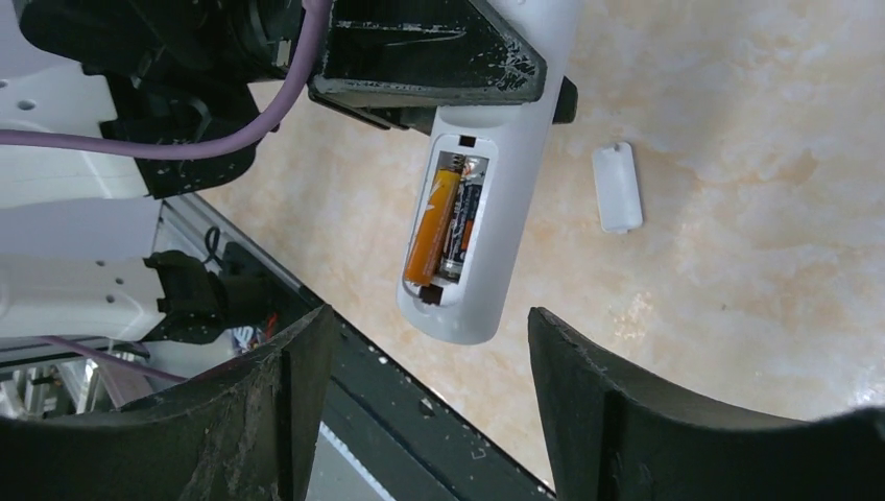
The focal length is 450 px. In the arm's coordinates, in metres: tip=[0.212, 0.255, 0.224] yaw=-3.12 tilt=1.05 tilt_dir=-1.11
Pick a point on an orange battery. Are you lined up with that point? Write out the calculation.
Orange battery: at (425, 253)
Spot straight below the gripper: (456, 312)
Gap right in the picture ≈ -0.009 m
Gap up in the picture ≈ 0.021 m
Picture right, in the arm's axes = (cos(yaw), sin(yaw)) = (cos(-3.12), sin(-3.12)) = (-1.000, -0.022)
Picture up, in the arm's axes = (-sin(yaw), cos(yaw)) = (0.022, -1.000)
Move = gap right × picture right + gap up × picture up = -0.009 × (-1.000, -0.022) + 0.021 × (0.022, -1.000) = (0.009, -0.021) m
Target = tip + move = (0.212, 0.255) + (0.009, -0.021) = (0.221, 0.234) m
Length of the move = √(0.009² + (-0.021)²) = 0.023 m
Lined up (within 0.02 m)? 0.023 ≥ 0.02, so no
